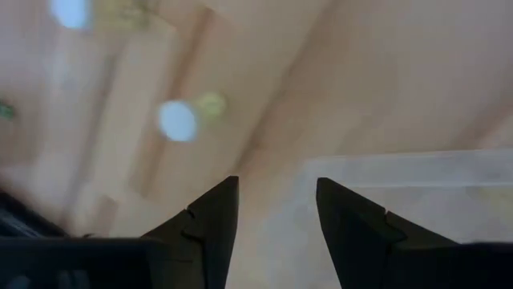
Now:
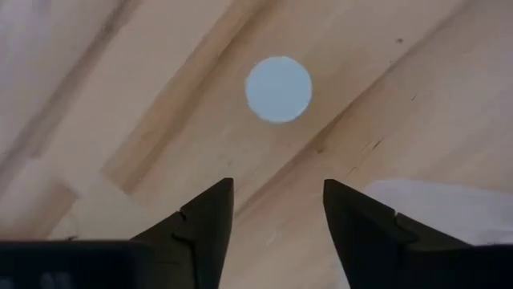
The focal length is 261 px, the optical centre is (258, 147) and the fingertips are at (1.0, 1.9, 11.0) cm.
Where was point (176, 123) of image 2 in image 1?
[159, 144]
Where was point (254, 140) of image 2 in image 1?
[208, 148]
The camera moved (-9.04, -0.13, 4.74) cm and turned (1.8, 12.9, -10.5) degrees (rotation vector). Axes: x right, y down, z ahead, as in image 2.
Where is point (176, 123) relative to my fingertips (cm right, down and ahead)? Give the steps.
Match in image 1: (159, 144)
Lens distortion: small
With the camera's turn undone = (159, 144) rotated by (-1.8, -12.9, 10.5) degrees = (86, 126)
Parallax in x = 86 - 176 = -90 px
Pixels from centre = 86 - 258 = -172 px
Depth = (focal length · move right - pixels from centre · move ahead) / parallax = (261 · (-9.04) - (-172) · 4.74) / (-90) = (-2359.44 - (-815.28)) / (-90) = -1544.16 / (-90) = 17.2 cm
Right of the camera = (x - centre x) · depth / focal length = (176 - 258) · 17.2 / 261 = -5.4 cm
Down from the camera = (y - centre y) · depth / focal length = (123 - 147) · 17.2 / 261 = -1.6 cm
Offset = (right, down, depth) - fingertips = (-5.4, -1.6, 17.2) - (1.0, 1.9, 11.0) = (-6.4, -3.5, 6.2) cm
Would the fingertips close on that exact spot? no
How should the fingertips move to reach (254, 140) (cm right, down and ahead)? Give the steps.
Match in image 1: (208, 148)
Lens distortion: small
With the camera's turn undone = (208, 148) rotated by (-1.8, -12.9, 10.5) degrees = (143, 141)
Parallax in x = 143 - 254 = -111 px
Pixels from centre = 143 - 258 = -115 px
Depth = (focal length · move right - pixels from centre · move ahead) / parallax = (261 · (-9.04) - (-115) · 4.74) / (-111) = (-2359.44 - (-545.1)) / (-111) = -1814.34 / (-111) = 16.3 cm
Right of the camera = (x - centre x) · depth / focal length = (254 - 258) · 16.3 / 261 = -0.2 cm
Down from the camera = (y - centre y) · depth / focal length = (140 - 147) · 16.3 / 261 = -0.4 cm
Offset = (right, down, depth) - fingertips = (-0.2, -0.4, 16.3) - (1.0, 1.9, 11.0) = (-1.2, -2.3, 5.3) cm
Would the fingertips close on that exact spot? no
